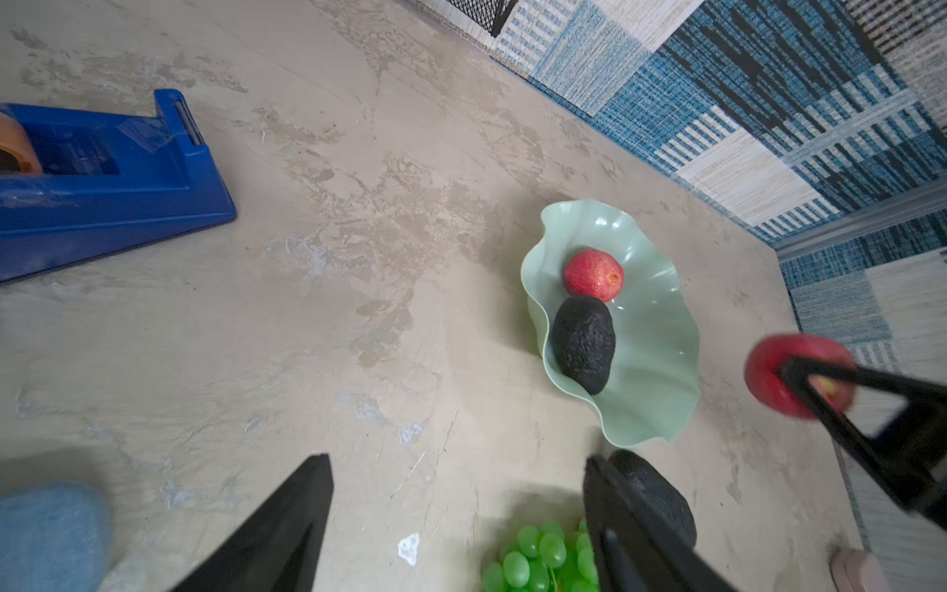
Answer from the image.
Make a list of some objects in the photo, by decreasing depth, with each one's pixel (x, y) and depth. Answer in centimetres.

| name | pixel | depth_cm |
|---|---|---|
| light green bowl | [651, 391] | 33.7 |
| black avocado | [582, 336] | 29.7 |
| black avocado | [659, 495] | 28.5 |
| green grape bunch | [542, 558] | 23.6 |

